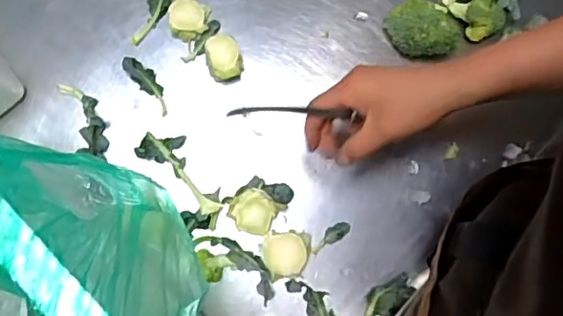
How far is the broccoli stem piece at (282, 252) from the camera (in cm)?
63.8
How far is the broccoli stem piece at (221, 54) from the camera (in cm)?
68.4
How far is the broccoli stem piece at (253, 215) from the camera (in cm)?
64.7
